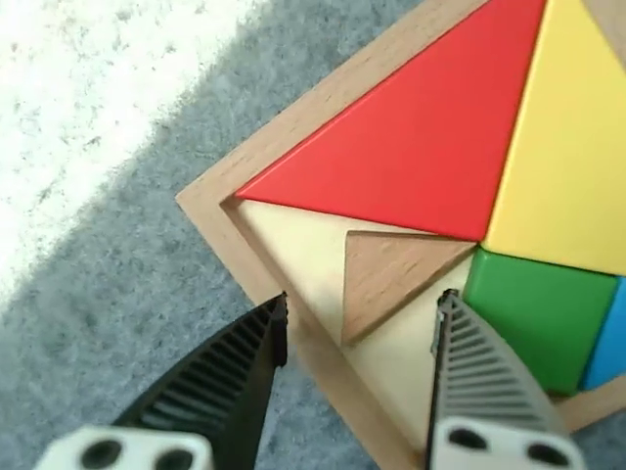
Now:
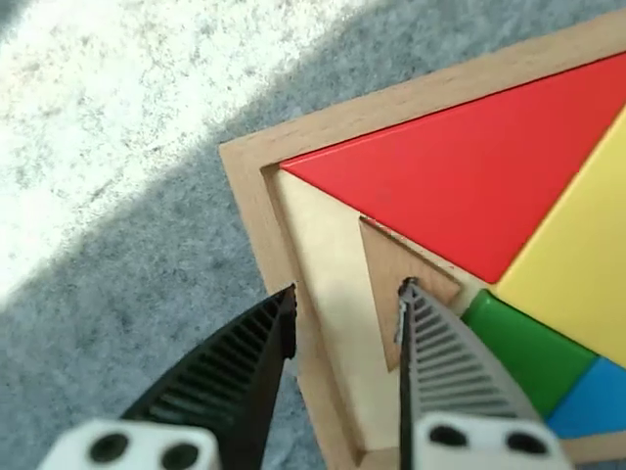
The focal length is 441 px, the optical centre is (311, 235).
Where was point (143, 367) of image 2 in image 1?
[114, 367]
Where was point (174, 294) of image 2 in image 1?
[133, 285]
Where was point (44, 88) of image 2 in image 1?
out of view
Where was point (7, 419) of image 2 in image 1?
out of view
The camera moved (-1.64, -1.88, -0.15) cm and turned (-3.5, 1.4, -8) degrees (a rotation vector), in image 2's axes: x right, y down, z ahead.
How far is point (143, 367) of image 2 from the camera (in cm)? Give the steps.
Match in image 1: (114, 367)
Lens distortion: small
Without the rotation = (114, 367) rotated by (3.5, -1.4, 8) degrees = (89, 310)
Shift in y = 310 − 367 = -57 px
Pixels from centre = 310 − 235 = 75 px
Depth = (focal length × move down − pixels from centre × move ahead) / shift = (441 × (-1.88) − 75 × (-0.15)) / (-57) = (-829.08 − (-11.25)) / (-57) = -817.83 / (-57) = 14.3 cm
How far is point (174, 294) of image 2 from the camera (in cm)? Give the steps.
Match in image 1: (133, 285)
Lens distortion: small
Without the rotation = (133, 285) rotated by (3.5, -1.4, 8) degrees = (118, 232)
Shift in y = 232 − 294 = -62 px
Pixels from centre = 232 − 235 = -3 px
Depth = (focal length × move down − pixels from centre × move ahead) / shift = (441 × (-1.88) − (-3) × (-0.15)) / (-62) = (-829.08 − 0.45) / (-62) = -829.53 / (-62) = 13.4 cm
